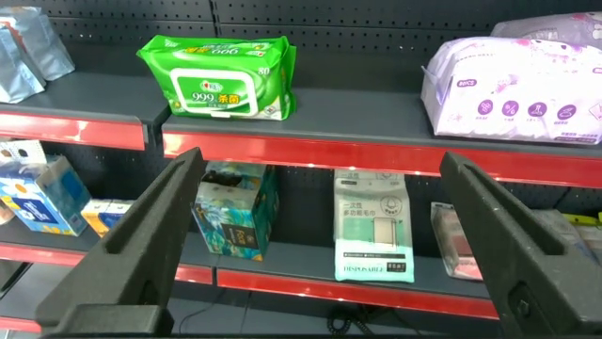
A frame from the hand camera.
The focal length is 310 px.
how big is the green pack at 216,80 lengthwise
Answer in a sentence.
The true length of the green pack at 216,80, not its pixel size, is 18.3 cm.
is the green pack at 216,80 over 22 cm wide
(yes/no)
no
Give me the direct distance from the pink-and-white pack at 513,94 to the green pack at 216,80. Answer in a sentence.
A string stretched from the pink-and-white pack at 513,94 to the green pack at 216,80 would measure 36.8 cm.
